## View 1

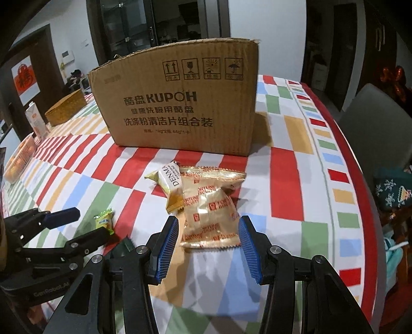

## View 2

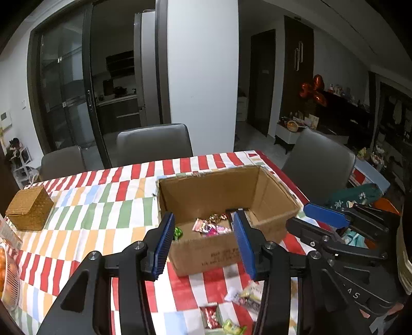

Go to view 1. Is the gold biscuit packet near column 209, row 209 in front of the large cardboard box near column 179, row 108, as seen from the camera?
yes
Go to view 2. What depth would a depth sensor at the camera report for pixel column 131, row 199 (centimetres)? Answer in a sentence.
Seen from the camera, pixel column 131, row 199 lies at a depth of 46.7 cm.
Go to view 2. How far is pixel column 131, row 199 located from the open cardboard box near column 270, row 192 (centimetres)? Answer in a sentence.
The Euclidean distance from pixel column 131, row 199 to the open cardboard box near column 270, row 192 measures 40.8 cm.
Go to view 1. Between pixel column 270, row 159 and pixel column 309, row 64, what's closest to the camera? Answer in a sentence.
Between pixel column 270, row 159 and pixel column 309, row 64, the lens is nearest to pixel column 270, row 159.
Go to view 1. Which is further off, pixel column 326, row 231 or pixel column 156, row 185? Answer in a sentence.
Of pixel column 326, row 231 and pixel column 156, row 185, the camera is farther from pixel column 156, row 185.
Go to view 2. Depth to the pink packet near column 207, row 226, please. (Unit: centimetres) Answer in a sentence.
The depth of the pink packet near column 207, row 226 is 36.5 cm.
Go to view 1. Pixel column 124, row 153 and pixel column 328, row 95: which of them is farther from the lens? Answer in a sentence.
Between pixel column 328, row 95 and pixel column 124, row 153, the one that lies farther from the camera is pixel column 328, row 95.
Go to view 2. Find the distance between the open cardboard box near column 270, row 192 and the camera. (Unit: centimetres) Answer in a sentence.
Seen from the camera, the open cardboard box near column 270, row 192 lies at a depth of 32.4 cm.
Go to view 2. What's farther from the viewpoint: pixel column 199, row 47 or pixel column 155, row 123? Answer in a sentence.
Comparing pixel column 199, row 47 with pixel column 155, row 123, the object at greater depth is pixel column 155, row 123.
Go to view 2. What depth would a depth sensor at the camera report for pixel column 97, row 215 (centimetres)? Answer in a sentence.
The distance from the camera to pixel column 97, row 215 is 40.0 cm.
